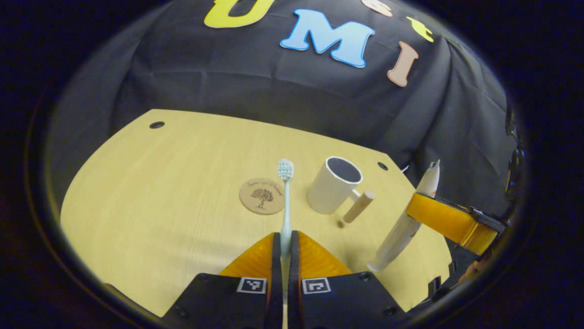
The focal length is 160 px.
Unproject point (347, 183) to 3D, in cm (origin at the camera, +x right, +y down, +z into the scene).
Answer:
(10.0, 3.9, 27.7)

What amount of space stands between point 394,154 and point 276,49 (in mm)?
990

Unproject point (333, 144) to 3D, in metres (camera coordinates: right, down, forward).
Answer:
(0.174, -0.094, 0.659)

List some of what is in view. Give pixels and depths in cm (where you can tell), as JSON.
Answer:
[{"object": "desktop", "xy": [165, 194], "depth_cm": 24.7}, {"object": "coaster", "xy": [261, 196], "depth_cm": 32.8}, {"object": "toothbrush", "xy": [287, 214]}]

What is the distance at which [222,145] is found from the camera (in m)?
0.44

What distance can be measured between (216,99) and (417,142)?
127.5 centimetres

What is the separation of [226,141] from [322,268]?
473 millimetres

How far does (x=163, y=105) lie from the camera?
23.75 inches

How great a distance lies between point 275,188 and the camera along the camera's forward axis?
358 millimetres

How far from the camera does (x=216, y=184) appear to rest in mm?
319

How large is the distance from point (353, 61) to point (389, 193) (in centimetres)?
68.4

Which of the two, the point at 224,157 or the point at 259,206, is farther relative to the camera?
the point at 224,157

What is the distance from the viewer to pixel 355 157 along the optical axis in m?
0.63

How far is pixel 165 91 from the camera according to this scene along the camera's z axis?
0.56 metres

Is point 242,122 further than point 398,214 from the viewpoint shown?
Yes

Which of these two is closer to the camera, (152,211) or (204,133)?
(152,211)

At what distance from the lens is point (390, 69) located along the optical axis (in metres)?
0.58

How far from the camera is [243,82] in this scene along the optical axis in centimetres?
62.8
